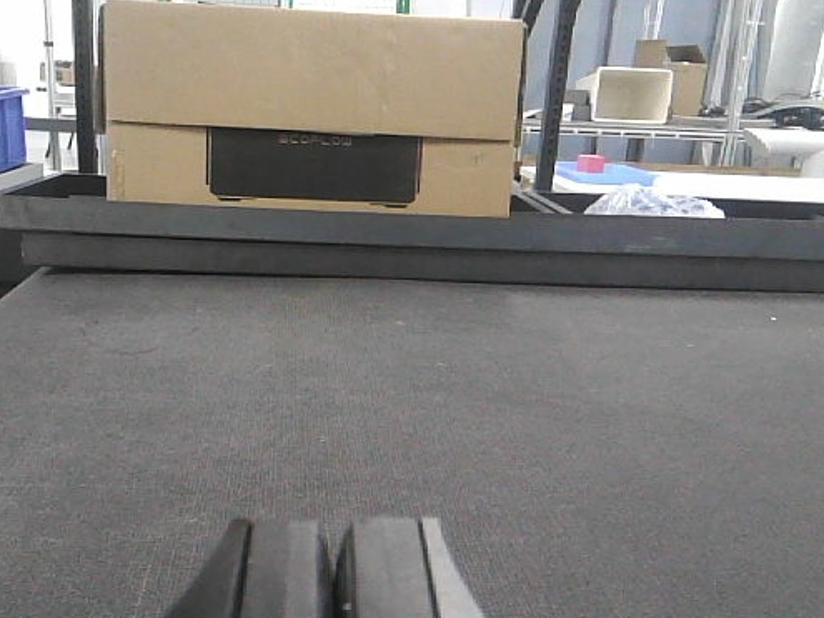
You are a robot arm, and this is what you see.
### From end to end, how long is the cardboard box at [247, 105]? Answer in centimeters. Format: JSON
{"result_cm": 44.1}

